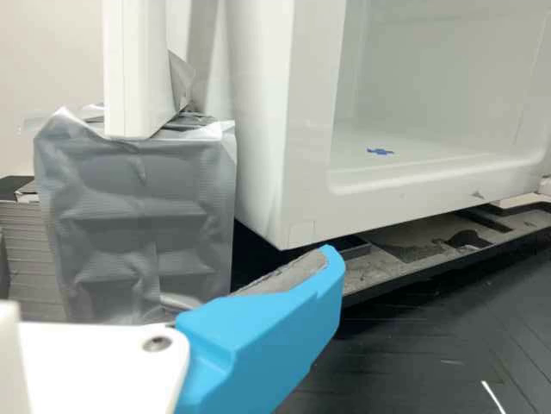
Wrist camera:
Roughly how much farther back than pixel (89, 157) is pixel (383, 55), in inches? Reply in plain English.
Around 12.8 inches deeper.
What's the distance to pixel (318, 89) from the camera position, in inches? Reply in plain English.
I'd say 8.0 inches.
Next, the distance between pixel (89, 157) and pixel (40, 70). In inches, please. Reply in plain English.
It's about 29.7 inches.
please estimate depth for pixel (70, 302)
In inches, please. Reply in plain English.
8.0 inches or so.
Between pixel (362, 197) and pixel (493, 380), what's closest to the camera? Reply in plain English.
The closer one is pixel (493, 380).
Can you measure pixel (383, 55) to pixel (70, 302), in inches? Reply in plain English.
Best guess: 18.4 inches.
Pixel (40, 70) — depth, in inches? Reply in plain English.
Roughly 30.4 inches from the viewpoint.
